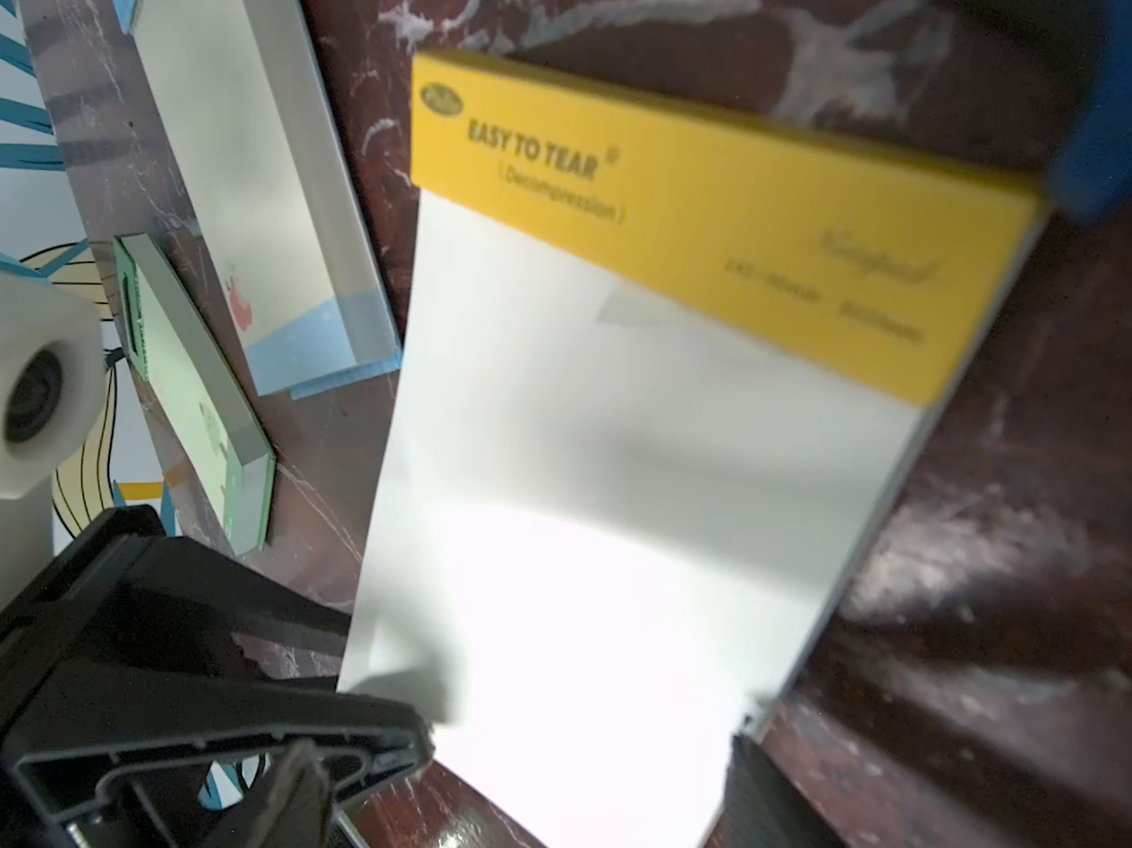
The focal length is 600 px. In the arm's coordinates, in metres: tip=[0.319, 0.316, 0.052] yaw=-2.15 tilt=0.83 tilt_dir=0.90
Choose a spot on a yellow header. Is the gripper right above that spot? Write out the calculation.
Yellow header: at (845, 247)
Spot straight below the gripper: (645, 665)
Offset right in the picture ≈ 0.023 m
Offset up in the picture ≈ 0.075 m
Picture right, in the arm's axes = (cos(yaw), sin(yaw)) = (cos(-2.15), sin(-2.15)) = (-0.547, -0.837)
Picture up, in the arm's axes = (-sin(yaw), cos(yaw)) = (0.837, -0.547)
Move = offset right × picture right + offset up × picture up = 0.023 × (-0.547, -0.837) + 0.075 × (0.837, -0.547) = (0.050, -0.060) m
New position = tip + move = (0.319, 0.316) + (0.050, -0.060) = (0.369, 0.256) m
Length of the move = √(0.050² + (-0.060)²) = 0.078 m
Lined up (within 0.02 m)? 0.078 ≥ 0.02, so no
